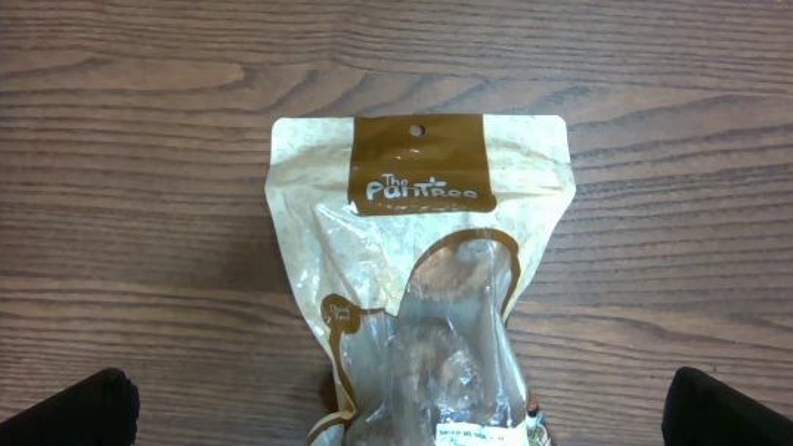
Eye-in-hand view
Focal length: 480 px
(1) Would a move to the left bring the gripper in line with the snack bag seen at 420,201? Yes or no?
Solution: No.
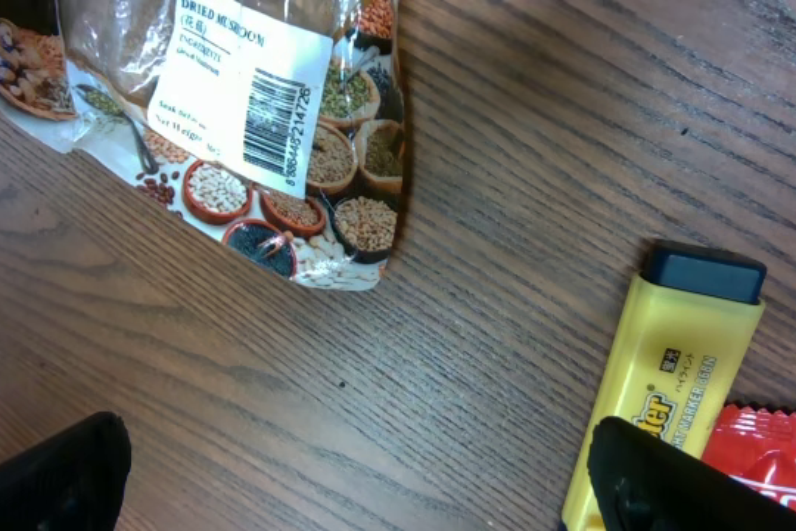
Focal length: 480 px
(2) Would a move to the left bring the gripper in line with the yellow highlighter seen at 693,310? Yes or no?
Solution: No.
